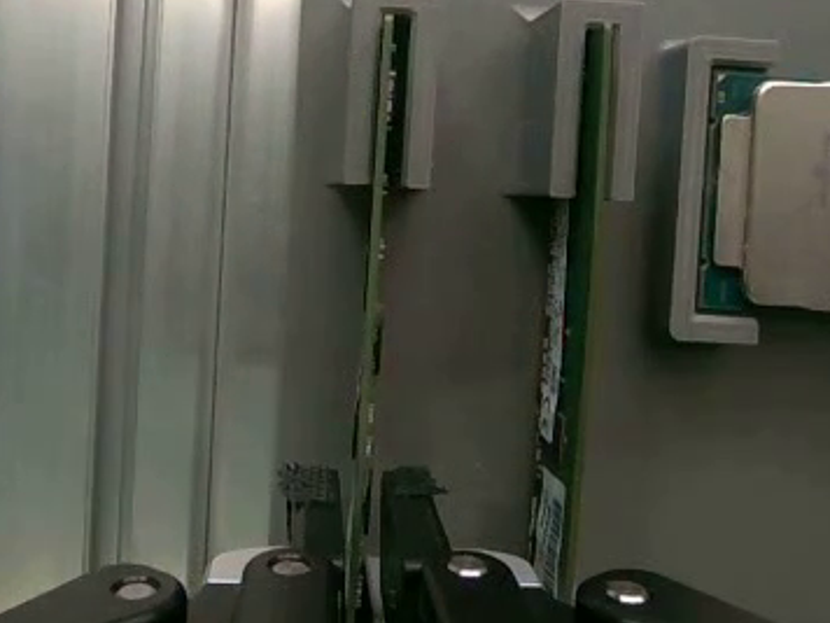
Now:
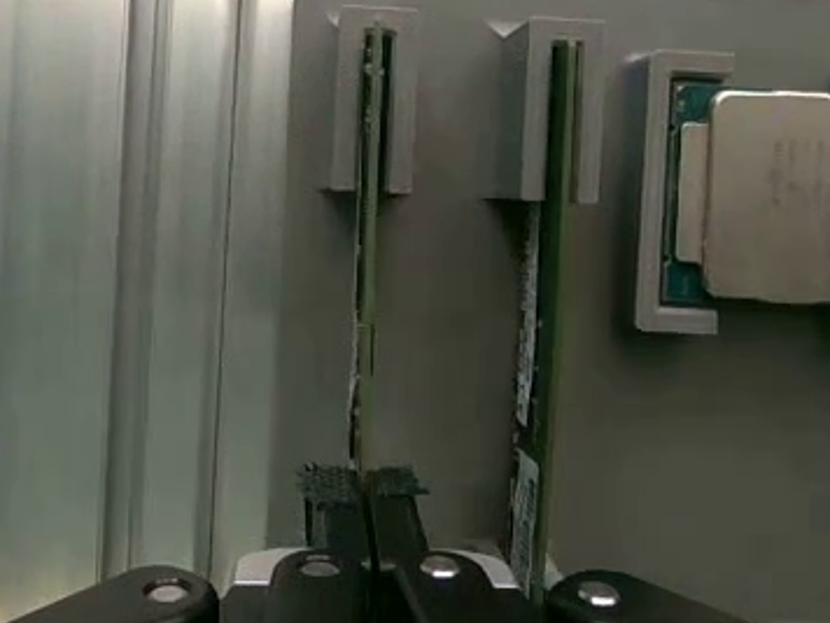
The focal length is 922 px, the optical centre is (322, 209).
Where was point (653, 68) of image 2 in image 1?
[692, 56]
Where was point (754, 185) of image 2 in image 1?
[797, 183]
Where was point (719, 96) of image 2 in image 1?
[763, 87]
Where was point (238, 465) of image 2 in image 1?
[237, 489]
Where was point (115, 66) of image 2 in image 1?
[101, 60]
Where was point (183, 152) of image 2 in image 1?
[176, 150]
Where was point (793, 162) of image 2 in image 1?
out of view
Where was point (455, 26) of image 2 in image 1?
[471, 13]
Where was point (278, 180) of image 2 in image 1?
[279, 180]
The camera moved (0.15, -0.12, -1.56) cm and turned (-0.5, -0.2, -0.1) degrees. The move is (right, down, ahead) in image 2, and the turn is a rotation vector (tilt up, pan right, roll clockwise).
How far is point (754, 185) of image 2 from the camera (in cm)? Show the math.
In image 1: (797, 183)
Lens distortion: small
With the camera's turn undone = (797, 183) rotated by (0.5, 0.2, 0.1) degrees = (801, 176)
Shift in x = 801 - 754 = 47 px
Pixels from centre = 801 - 322 = 479 px
Depth = (focal length × move right - pixels from centre × move ahead) / shift = (922 × 0.15 - 479 × (-1.56)) / 47 = (138.3 - (-747.24)) / 47 = 885.54 / 47 = 18.8 cm
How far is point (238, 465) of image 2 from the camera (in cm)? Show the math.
In image 1: (237, 489)
Lens distortion: small
With the camera's turn undone = (237, 489) rotated by (0.5, 0.2, 0.1) degrees = (240, 480)
Shift in y = 480 - 465 = 15 px
Pixels from centre = 480 - 209 = 271 px
Depth = (focal length × move down - pixels from centre × move ahead) / shift = (922 × (-0.12) - 271 × (-1.56)) / 15 = (-110.64 - (-422.76)) / 15 = 312.12 / 15 = 20.8 cm
